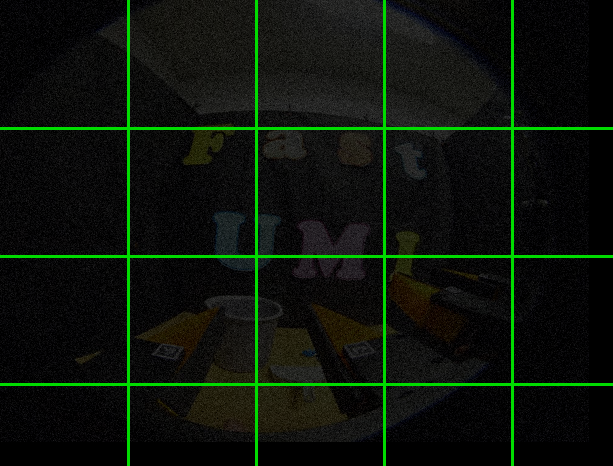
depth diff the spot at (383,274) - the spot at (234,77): -317 millimeters
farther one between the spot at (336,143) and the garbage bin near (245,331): The spot at (336,143)
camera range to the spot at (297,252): 928 millimeters
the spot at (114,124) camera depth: 443 millimeters
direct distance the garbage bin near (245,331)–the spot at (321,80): 2112 millimeters
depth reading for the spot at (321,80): 1389 millimeters
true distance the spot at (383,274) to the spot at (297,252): 480 millimeters
